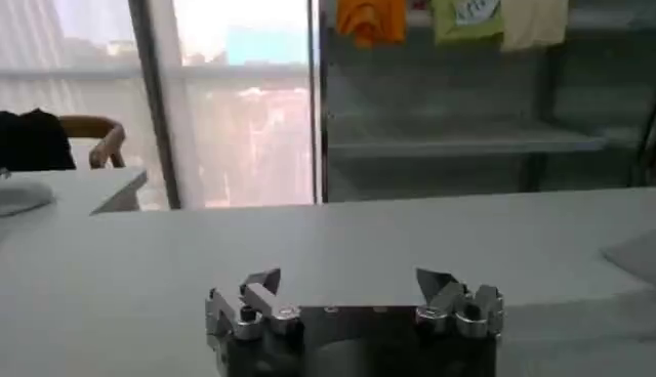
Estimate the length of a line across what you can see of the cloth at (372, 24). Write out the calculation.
True size ≈ 18.0 cm
Opposite edges: (337, 24), (405, 24)
Size in pixels = 405 − 337 = 68 px
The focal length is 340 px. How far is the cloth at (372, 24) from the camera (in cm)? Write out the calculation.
Depth = focal length × true size ÷ size in pixels = 340 × 18.0 ÷ 68 = 90.0 cm
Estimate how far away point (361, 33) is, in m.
0.906
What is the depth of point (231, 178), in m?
1.653
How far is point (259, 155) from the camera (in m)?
1.612
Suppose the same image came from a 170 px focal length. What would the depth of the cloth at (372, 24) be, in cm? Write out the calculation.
Depth = focal length × true size ÷ size in pixels = 170 × 18.0 ÷ 68 = 45.0 cm
